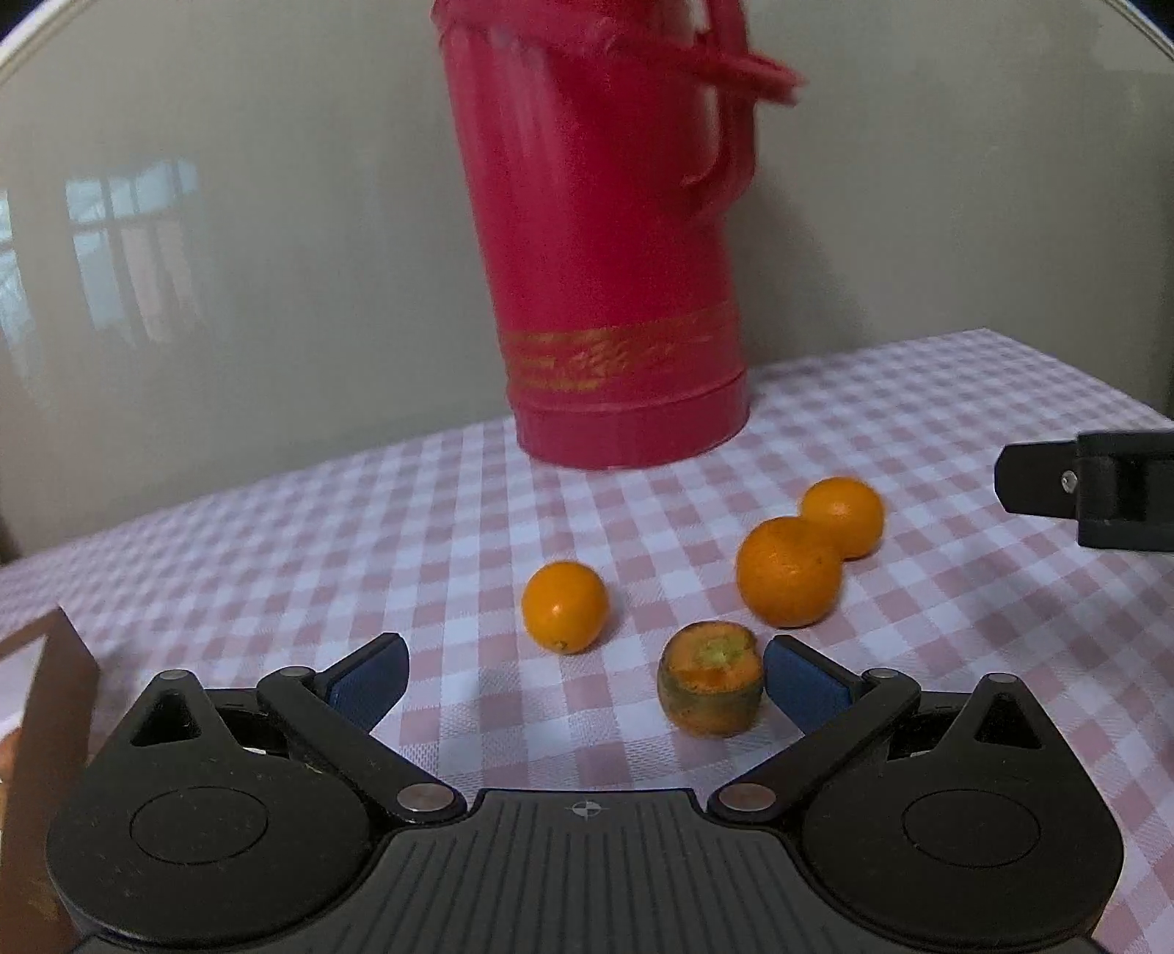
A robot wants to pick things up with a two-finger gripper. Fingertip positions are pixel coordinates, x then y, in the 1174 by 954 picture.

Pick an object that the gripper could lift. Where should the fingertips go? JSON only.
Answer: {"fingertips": [[690, 613], [868, 567]]}

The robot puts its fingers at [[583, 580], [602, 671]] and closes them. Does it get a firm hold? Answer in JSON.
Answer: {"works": true}

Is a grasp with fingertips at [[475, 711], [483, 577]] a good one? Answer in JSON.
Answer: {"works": false, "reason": "misses"}

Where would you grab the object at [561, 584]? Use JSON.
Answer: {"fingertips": [[486, 628], [658, 613]]}

